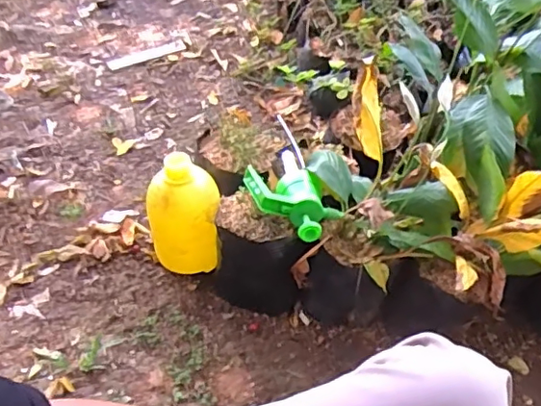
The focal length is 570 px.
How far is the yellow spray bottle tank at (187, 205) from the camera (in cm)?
101.8
